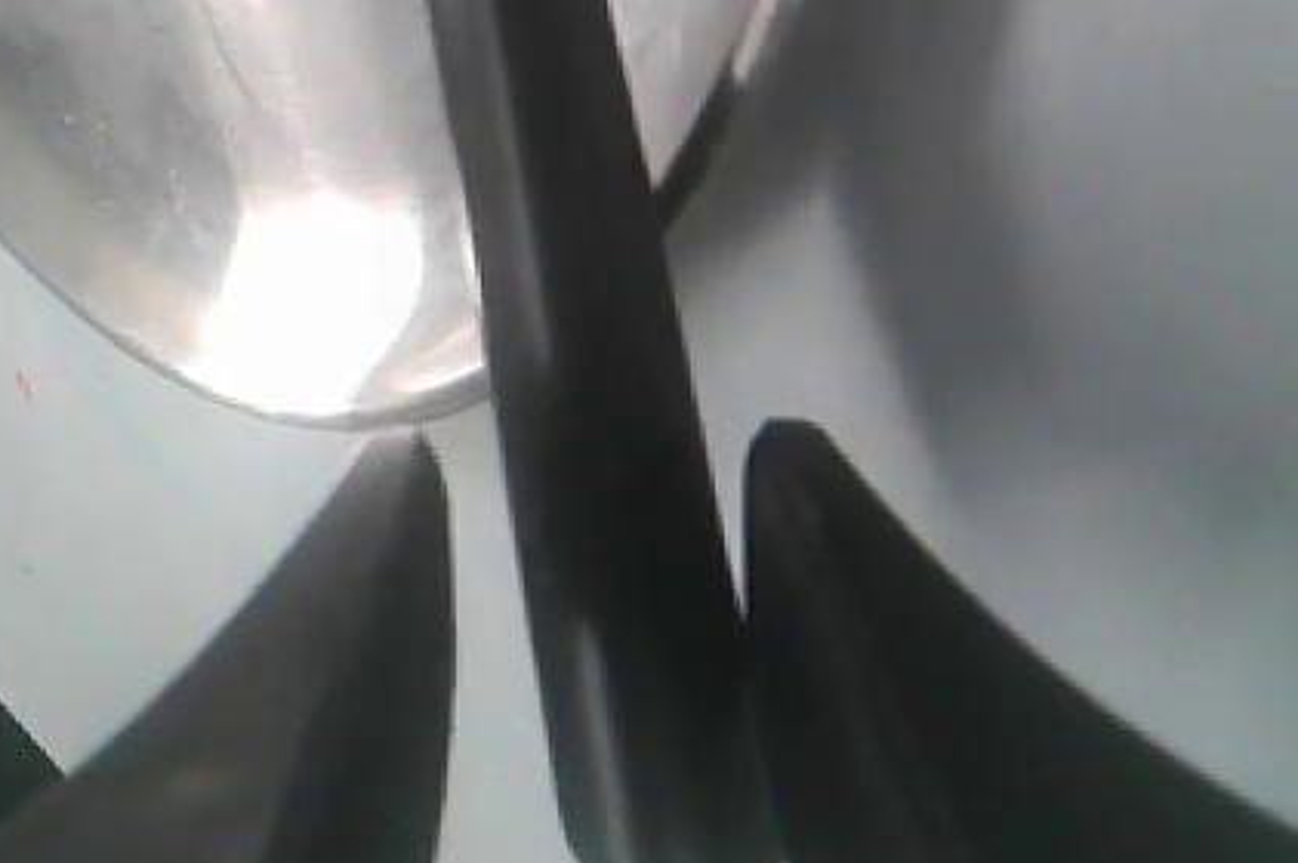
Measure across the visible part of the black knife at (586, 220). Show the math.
Physical span ≈ 1.3 cm
Edge pixels: (477, 240), (653, 209)
Span in pixels = √((653 − 477)² + (240 − 209)²) = 179 px
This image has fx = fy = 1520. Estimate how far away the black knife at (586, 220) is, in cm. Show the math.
Depth = focal length × physical span / span in pixels = 1520 × 1.3 / 179 = 11.0 cm
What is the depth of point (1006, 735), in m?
0.080
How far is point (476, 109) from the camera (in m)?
0.110
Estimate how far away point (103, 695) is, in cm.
34.2
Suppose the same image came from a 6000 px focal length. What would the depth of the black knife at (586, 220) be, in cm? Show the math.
Depth = focal length × physical span / span in pixels = 6000 × 1.3 / 179 = 43.6 cm
